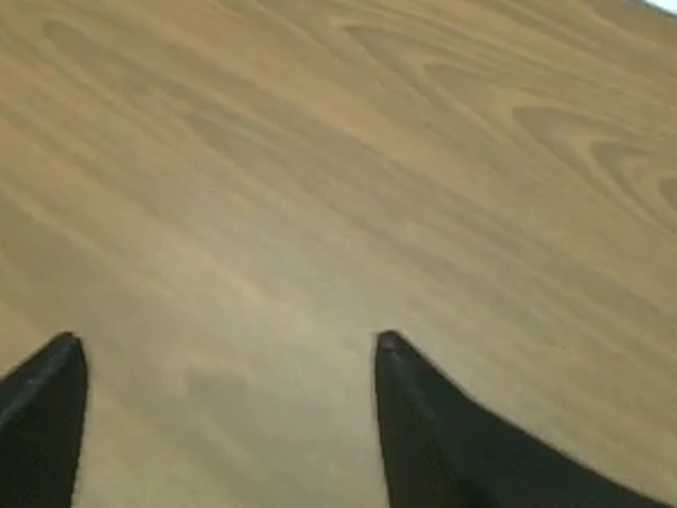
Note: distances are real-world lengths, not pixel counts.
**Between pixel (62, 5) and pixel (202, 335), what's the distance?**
Somewhere around 8.2 inches.

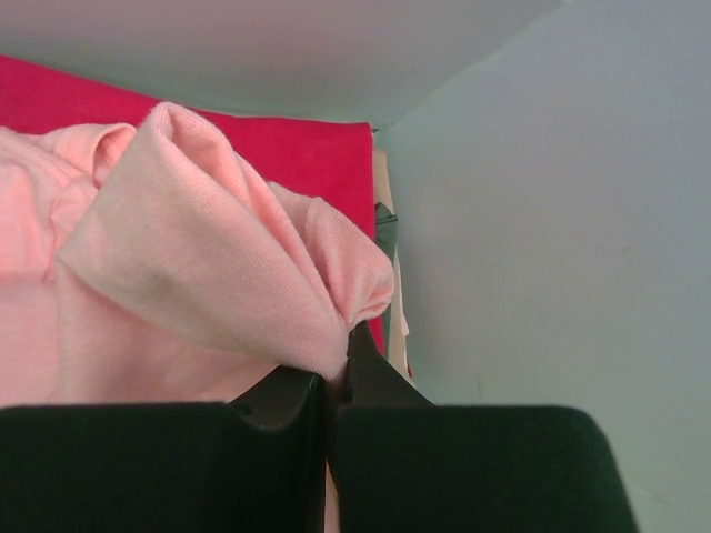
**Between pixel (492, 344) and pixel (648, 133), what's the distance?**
Somewhere around 7.1 inches.

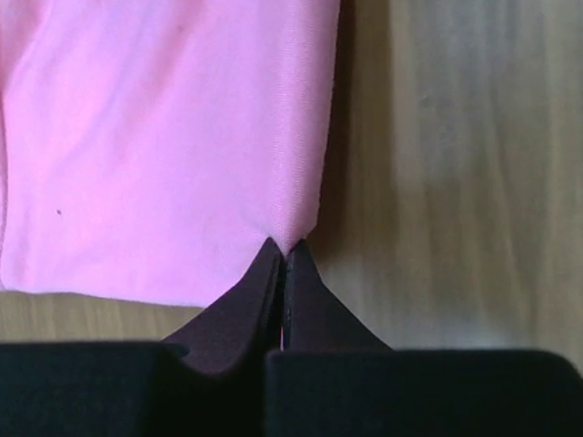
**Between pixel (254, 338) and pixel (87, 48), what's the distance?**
Somewhere around 7.1 inches.

